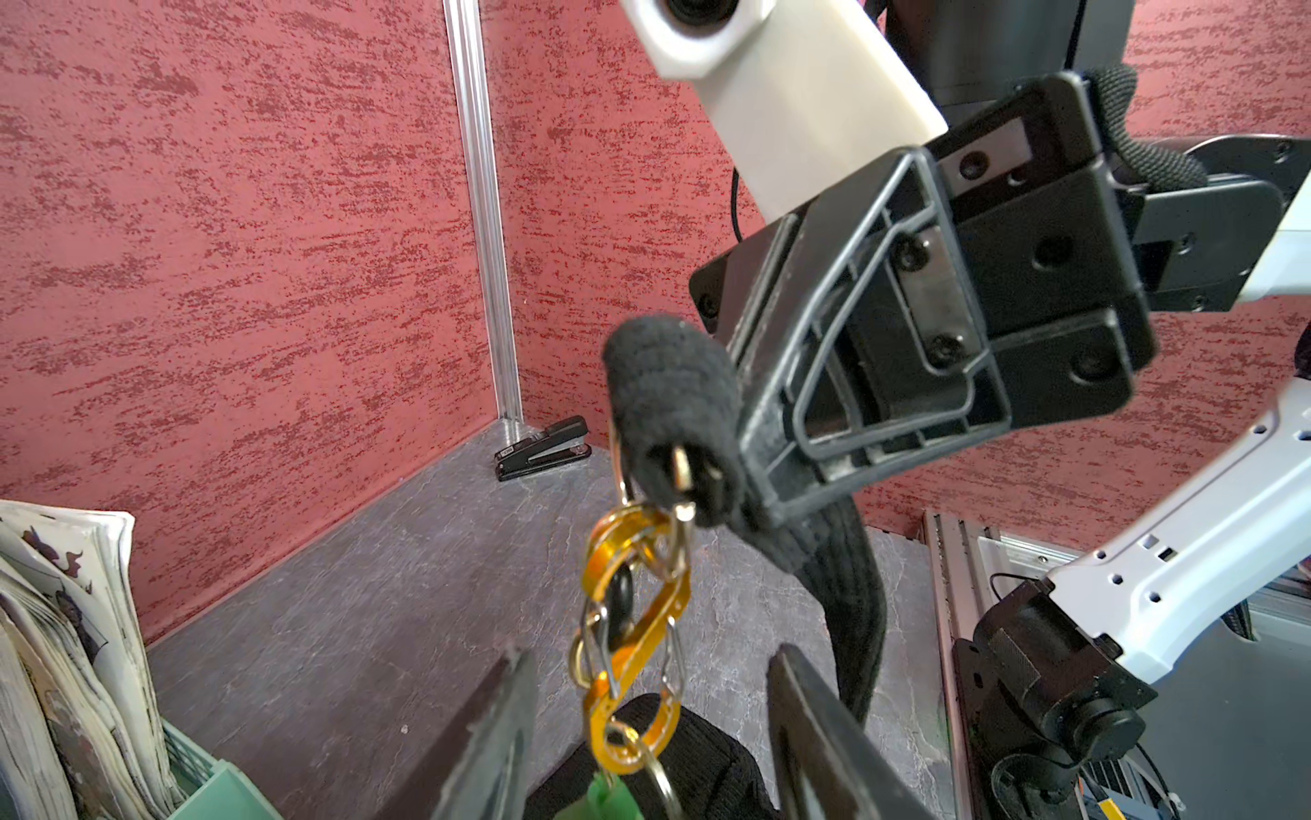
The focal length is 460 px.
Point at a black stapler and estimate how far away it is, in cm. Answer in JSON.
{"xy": [541, 447], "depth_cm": 71.0}
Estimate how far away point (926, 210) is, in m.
0.095
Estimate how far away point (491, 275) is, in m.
0.796
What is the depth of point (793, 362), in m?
0.079
